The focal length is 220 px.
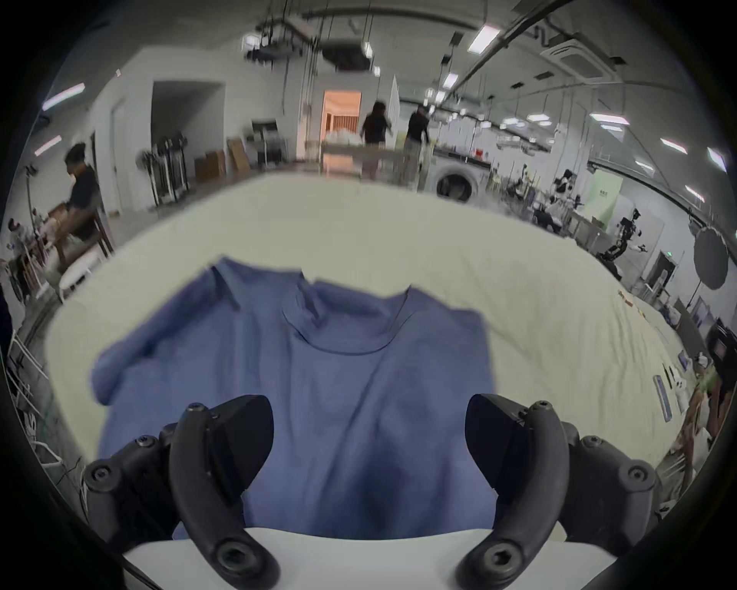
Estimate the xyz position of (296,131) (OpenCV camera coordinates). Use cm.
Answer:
(-207.1, -465.2, 481.1)

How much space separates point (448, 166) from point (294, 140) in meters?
5.42

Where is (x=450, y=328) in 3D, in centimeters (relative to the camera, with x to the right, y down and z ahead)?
(9.9, 4.0, 25.3)

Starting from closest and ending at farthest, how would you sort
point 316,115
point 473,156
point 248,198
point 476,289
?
point 476,289
point 248,198
point 473,156
point 316,115

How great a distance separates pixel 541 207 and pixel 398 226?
17.701 ft

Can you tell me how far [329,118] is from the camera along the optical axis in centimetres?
521.5

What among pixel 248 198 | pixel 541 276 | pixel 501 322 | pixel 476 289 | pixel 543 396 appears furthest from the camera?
pixel 248 198

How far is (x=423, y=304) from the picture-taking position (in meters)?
0.27

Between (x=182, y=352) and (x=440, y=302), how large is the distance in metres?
0.35

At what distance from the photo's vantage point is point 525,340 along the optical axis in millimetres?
271

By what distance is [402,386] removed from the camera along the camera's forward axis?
192 mm

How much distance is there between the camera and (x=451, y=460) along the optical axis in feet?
0.47

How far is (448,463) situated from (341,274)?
28.4 cm

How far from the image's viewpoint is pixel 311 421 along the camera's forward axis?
0.16 m

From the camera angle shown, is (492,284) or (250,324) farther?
(492,284)

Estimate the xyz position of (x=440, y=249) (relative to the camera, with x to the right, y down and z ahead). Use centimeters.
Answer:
(15.7, -10.0, 45.5)

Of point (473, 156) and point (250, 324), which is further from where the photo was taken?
point (473, 156)

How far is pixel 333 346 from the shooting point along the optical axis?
0.22 metres

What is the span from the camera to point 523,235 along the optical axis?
717 mm

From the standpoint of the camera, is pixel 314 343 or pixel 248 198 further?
pixel 248 198

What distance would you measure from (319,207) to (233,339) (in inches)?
18.42

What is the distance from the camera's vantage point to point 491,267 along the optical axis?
0.43 metres

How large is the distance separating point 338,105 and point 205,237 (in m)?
7.28
